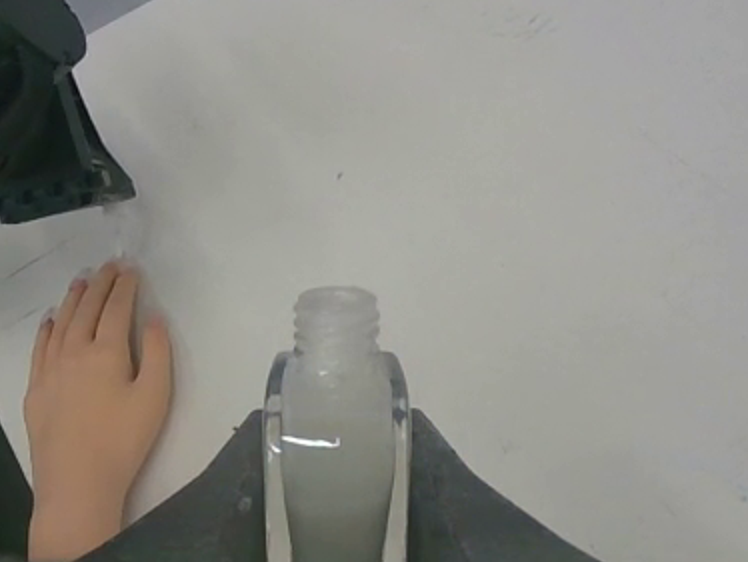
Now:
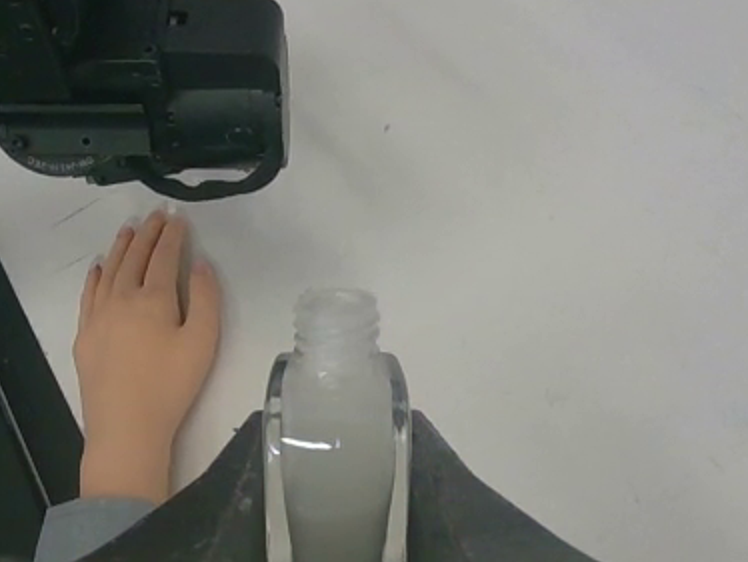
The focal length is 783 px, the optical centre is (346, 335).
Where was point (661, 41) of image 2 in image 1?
[602, 89]
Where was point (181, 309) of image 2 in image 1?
[133, 362]
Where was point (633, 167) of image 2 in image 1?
[578, 212]
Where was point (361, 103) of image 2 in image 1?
[312, 152]
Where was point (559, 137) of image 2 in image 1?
[506, 183]
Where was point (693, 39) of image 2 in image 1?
[632, 87]
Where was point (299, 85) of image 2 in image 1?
[251, 135]
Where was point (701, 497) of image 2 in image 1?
[652, 539]
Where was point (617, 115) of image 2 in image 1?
[561, 161]
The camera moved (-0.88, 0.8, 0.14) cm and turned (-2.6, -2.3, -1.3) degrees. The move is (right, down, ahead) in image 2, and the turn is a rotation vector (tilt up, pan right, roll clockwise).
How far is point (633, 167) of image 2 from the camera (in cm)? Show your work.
In image 1: (578, 212)
Lens distortion: small
With the camera's turn undone = (578, 212) rotated by (2.6, 2.3, 1.3) degrees = (618, 179)
Parallax in x = 618 - 633 = -15 px
Pixels from centre = 618 - 346 = 272 px
Depth = (focal length * move right - pixels from centre * move ahead) / parallax = (783 * (-0.88) - 272 * 0.14) / (-15) = (-689.04 - 38.08) / (-15) = -727.12 / (-15) = 48.5 cm
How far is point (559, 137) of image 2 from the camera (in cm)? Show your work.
In image 1: (506, 183)
Lens distortion: small
With the camera's turn undone = (506, 183) rotated by (2.6, 2.3, 1.3) degrees = (545, 148)
Parallax in x = 545 - 559 = -14 px
Pixels from centre = 545 - 346 = 199 px
Depth = (focal length * move right - pixels from centre * move ahead) / parallax = (783 * (-0.88) - 199 * 0.14) / (-14) = (-689.04 - 27.86) / (-14) = -716.9 / (-14) = 51.2 cm
